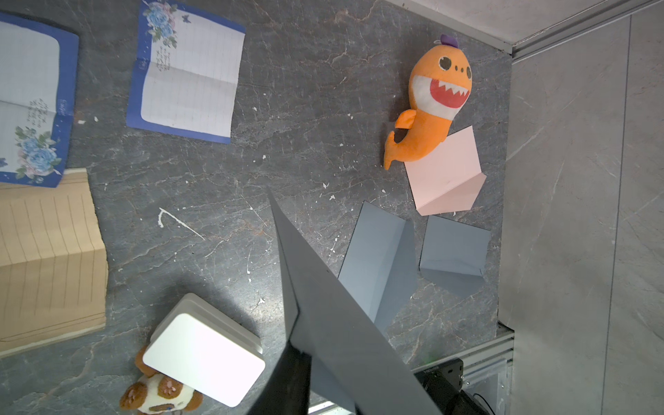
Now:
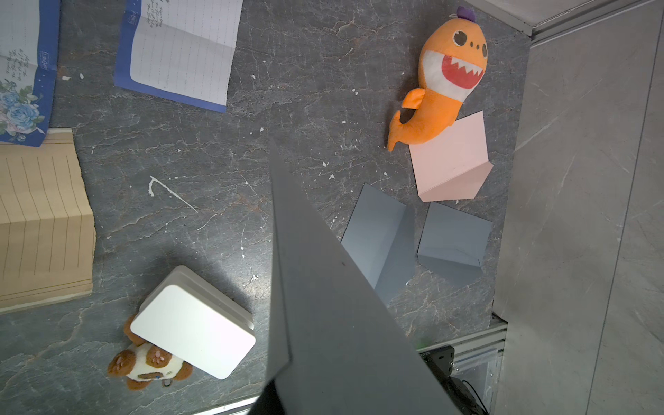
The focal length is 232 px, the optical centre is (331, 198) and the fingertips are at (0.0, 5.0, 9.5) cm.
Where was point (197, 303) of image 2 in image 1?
[207, 330]
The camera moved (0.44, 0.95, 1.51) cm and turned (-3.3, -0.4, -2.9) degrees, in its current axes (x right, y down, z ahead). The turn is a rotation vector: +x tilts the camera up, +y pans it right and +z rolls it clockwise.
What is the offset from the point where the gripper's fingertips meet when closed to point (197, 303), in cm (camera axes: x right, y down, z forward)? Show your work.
In image 1: (207, 330)
Lens distortion: small
With the camera's turn undone = (207, 330) rotated by (3.3, 0.4, 2.9) degrees = (207, 306)
Shift in x = 207 - 197 = 10 px
Pixels from centre = 207 - 331 = -124 px
Depth = (focal length · move right - pixels from centre · move ahead) / shift = (232 · 0.44 - (-124) · 1.51) / 10 = (102.08 - (-187.24)) / 10 = 289.32 / 10 = 28.9 cm
Right of the camera ≈ -16.7 cm
Down from the camera ≈ 12.3 cm
From the fingertips = (right, down, depth) - fingertips = (-16.7, 12.3, 28.9) - (0.0, 5.0, 9.5) = (-16.7, 7.3, 19.4) cm
Would closing now pinch that exact spot? no
